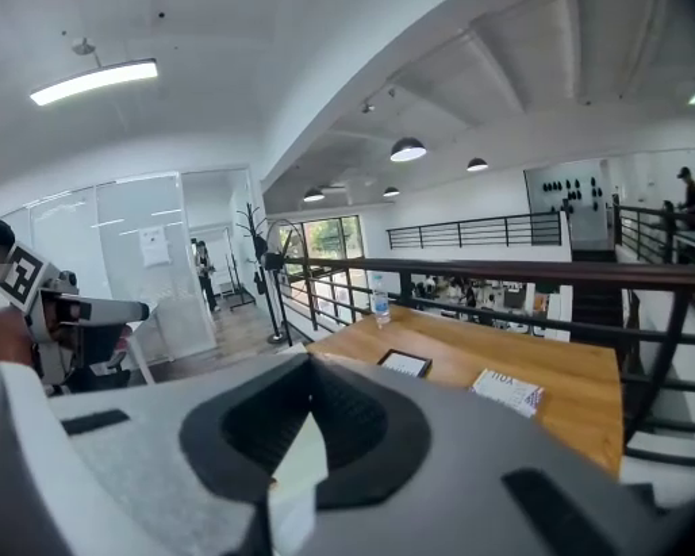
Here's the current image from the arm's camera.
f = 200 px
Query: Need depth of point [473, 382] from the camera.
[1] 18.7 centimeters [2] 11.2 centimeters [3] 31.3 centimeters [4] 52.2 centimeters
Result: 4
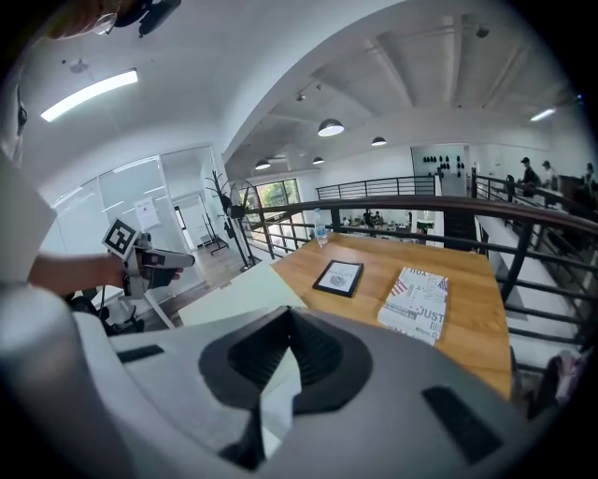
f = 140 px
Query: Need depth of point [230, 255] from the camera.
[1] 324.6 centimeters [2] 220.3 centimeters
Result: 1
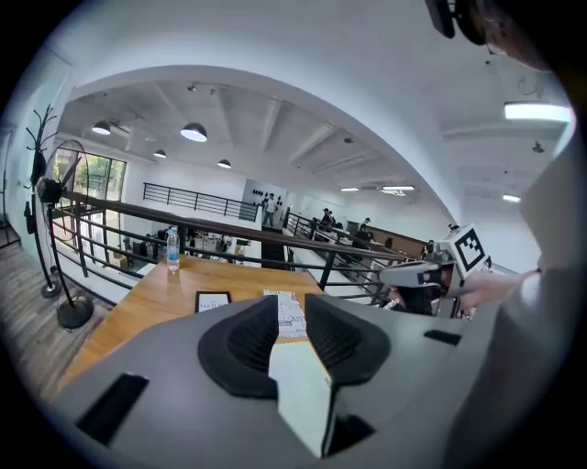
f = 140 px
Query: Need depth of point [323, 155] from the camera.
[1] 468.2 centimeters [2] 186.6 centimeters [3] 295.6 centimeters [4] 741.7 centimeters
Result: 1
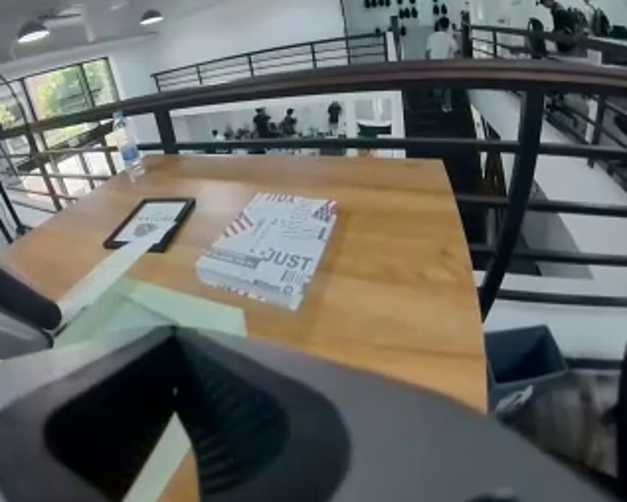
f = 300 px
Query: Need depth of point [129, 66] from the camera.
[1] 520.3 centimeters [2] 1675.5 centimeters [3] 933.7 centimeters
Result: 1
